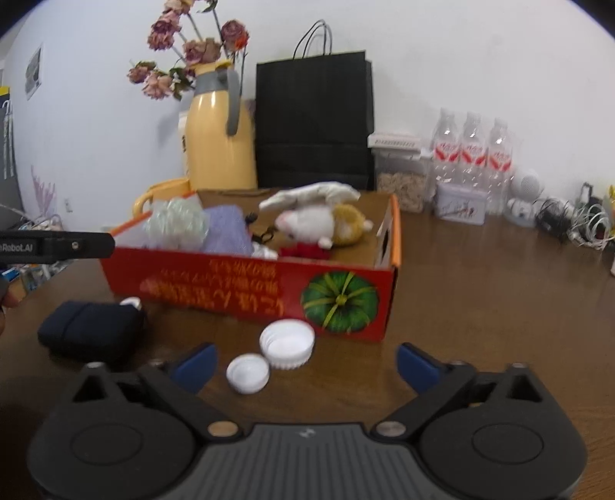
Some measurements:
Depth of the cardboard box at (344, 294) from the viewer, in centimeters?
20.7 cm

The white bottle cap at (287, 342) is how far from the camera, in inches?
8.2 in

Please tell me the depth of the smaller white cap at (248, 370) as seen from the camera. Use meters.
0.192 m

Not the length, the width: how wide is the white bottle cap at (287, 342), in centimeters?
4.0 cm

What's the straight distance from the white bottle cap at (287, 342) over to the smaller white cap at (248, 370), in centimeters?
3.6 cm

